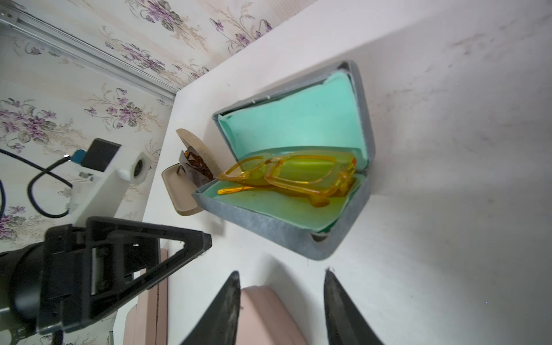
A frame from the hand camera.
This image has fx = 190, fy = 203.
Input: To line the hand up with the lid at (311, 113), how far left or right, and how far up or down? [centimeters]
Output: right by 2.4, up by 6.1
Input: By how much should the gripper move forward to bring its tips level with the lid at (311, 113)? [centimeters] Digits only.
Output: 7.8
